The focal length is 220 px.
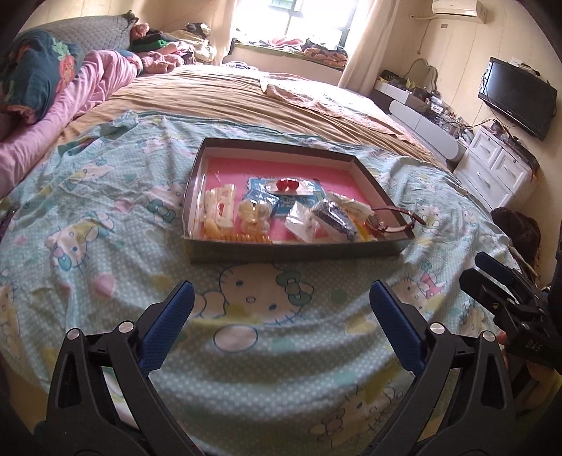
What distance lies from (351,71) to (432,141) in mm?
1465

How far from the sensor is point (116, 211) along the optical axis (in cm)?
23.0

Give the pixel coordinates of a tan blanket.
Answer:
(263, 102)

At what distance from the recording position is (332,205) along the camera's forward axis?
268 millimetres

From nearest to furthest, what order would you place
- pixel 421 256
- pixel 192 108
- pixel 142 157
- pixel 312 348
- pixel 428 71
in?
pixel 312 348 → pixel 421 256 → pixel 142 157 → pixel 192 108 → pixel 428 71

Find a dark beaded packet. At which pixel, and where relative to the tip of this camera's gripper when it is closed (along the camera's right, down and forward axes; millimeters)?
[334,219], offset (63, -40, 120)

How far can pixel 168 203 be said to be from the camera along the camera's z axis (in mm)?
253

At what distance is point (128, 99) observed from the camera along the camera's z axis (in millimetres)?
558

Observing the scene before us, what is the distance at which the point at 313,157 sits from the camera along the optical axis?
404 mm

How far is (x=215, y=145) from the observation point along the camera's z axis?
0.35 metres

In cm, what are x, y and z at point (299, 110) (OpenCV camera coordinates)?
(6.5, -40.2, 68.9)

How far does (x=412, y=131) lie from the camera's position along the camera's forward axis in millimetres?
1656

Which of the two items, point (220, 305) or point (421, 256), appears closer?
point (220, 305)

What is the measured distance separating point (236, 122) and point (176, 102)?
0.26 metres

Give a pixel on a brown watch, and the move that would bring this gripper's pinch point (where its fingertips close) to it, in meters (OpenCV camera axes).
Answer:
(393, 219), offset (0.182, -0.042, 0.184)

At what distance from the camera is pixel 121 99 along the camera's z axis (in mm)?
559

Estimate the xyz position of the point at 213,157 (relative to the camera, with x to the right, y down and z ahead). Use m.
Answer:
(-0.119, -0.118, 0.356)

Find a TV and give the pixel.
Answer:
[516,96]

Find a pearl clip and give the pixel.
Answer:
(254,214)

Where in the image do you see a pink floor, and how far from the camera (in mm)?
(281,165), 385 mm

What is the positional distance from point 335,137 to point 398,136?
0.49m

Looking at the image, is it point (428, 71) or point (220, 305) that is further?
point (428, 71)

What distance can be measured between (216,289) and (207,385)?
92 millimetres
